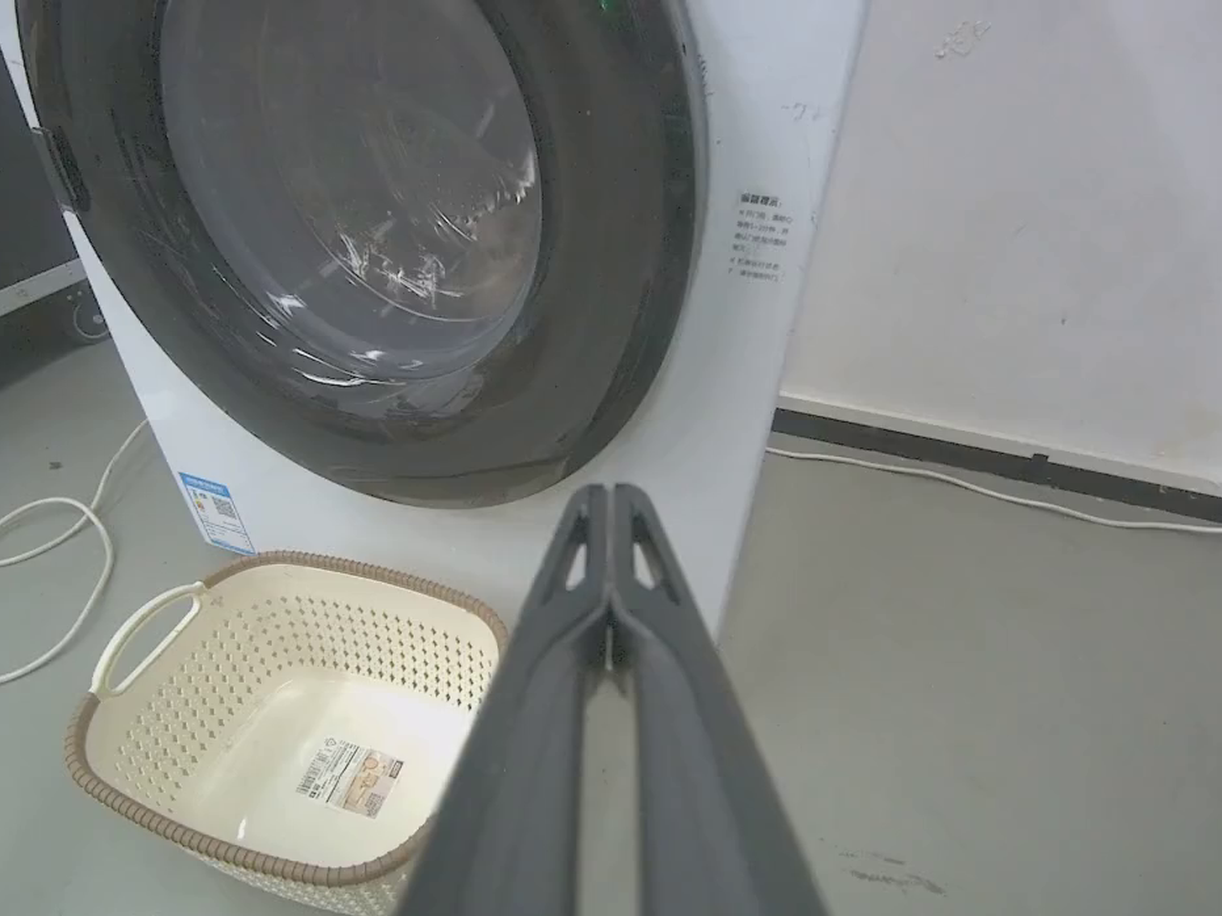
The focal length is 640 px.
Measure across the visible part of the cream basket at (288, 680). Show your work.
Actual span ≈ 25.4 cm
Edge pixels: (212, 863), (340, 560)
Apparent span = √((340 − 212)² + (863 − 560)²) = 329 px
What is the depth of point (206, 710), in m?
0.58
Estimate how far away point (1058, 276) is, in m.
0.78
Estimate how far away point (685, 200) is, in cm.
31.2
